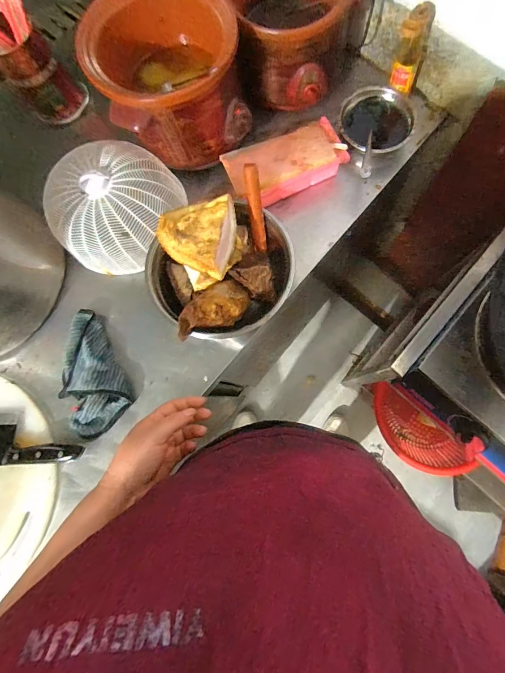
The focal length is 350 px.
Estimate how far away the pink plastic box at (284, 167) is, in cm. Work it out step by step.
Edge pixels: (233, 188), (345, 144)
Physical size ≈ 22.7 cm
Size in the image = √((345 − 233)² + (188 − 144)²) = 120 px
Depth = focal length × physical size ÷ size in the image = 350 × 22.7 ÷ 120 = 66.2 cm
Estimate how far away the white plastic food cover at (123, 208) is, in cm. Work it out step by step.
Edge pixels: (50, 169), (154, 238)
Physical size ≈ 22.2 cm
Size in the image = √((154 − 50)² + (238 − 169)²) = 125 px
Depth = focal length × physical size ÷ size in the image = 350 × 22.2 ÷ 125 = 62.2 cm
